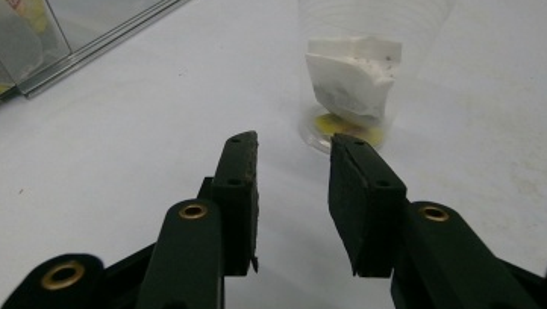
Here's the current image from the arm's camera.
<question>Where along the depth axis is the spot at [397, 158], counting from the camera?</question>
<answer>177 mm.</answer>
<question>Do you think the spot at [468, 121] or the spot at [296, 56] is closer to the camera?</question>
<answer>The spot at [468, 121].</answer>
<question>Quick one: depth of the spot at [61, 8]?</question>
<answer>280 mm.</answer>
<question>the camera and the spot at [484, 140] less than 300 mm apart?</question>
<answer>Yes.</answer>
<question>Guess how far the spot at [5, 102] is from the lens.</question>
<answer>202 mm.</answer>
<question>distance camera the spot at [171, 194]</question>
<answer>159 mm.</answer>
